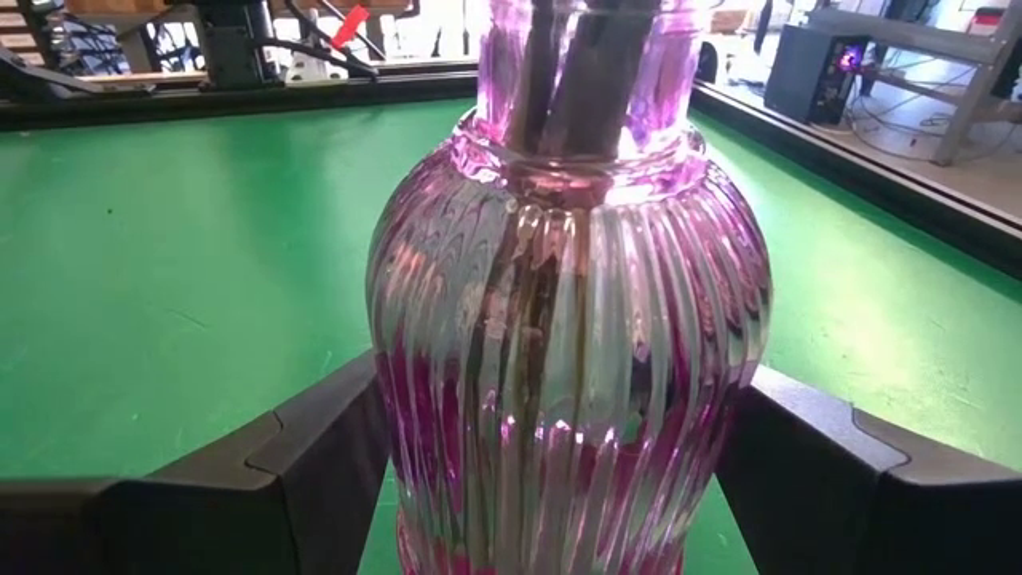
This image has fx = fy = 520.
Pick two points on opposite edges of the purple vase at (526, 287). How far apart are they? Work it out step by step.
Actual size ≈ 6.1 cm
Edges: (366, 287), (772, 287)
Size in the image = 772 − 366 = 406 px
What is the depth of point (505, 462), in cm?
7.3
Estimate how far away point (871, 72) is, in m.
2.964
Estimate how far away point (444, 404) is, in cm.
7.2
